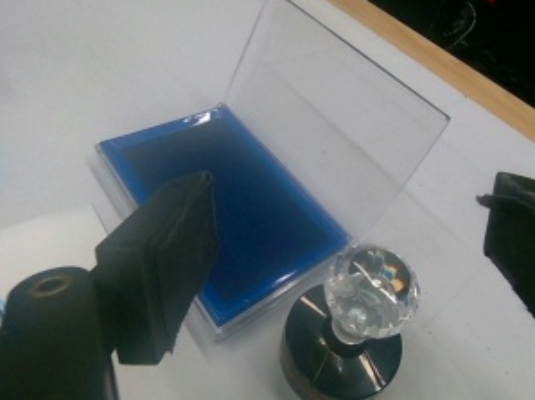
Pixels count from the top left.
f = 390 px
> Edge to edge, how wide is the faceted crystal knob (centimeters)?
3.1
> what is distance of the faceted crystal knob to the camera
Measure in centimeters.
13.3
